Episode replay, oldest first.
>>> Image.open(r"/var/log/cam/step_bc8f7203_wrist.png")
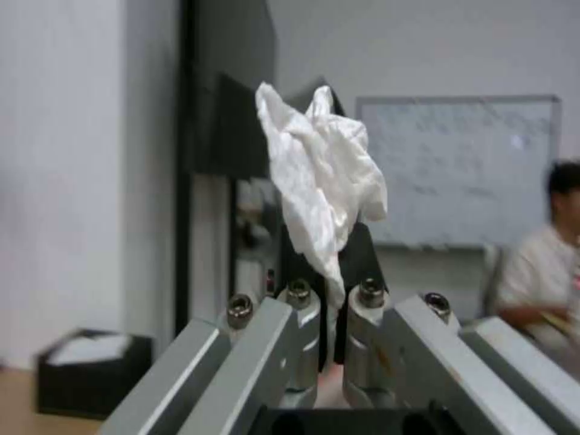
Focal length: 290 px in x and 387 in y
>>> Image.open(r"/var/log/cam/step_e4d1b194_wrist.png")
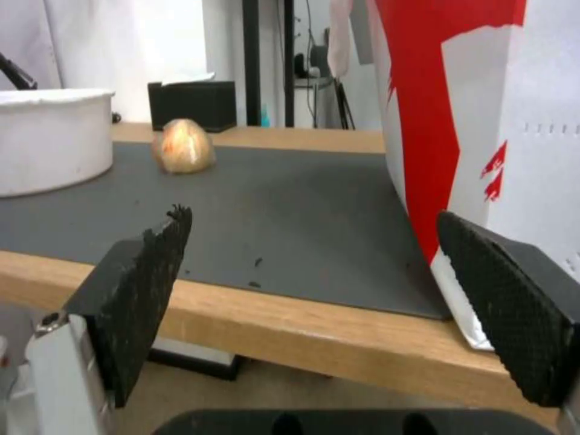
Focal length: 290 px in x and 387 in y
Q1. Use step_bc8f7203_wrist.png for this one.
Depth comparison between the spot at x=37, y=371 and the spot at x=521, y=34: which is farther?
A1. The spot at x=521, y=34

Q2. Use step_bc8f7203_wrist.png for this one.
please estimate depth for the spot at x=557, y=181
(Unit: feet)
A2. 5.1 feet

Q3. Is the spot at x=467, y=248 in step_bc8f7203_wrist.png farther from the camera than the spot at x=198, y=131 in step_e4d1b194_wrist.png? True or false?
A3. True

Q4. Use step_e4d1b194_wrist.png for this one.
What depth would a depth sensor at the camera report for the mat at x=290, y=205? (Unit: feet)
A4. 1.2 feet

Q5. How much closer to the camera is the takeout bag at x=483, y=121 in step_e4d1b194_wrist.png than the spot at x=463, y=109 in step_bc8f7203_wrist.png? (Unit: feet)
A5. 7.6 feet

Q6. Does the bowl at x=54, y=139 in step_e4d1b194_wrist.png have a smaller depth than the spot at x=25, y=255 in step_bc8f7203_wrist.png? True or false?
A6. True

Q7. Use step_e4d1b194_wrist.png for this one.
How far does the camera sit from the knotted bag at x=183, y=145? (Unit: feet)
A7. 1.5 feet

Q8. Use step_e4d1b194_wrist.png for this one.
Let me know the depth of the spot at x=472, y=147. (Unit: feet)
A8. 0.6 feet

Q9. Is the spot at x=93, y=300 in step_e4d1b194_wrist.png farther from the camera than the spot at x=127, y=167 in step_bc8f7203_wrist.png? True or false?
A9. False

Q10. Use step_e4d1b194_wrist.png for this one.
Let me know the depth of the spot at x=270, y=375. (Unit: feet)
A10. 3.9 feet

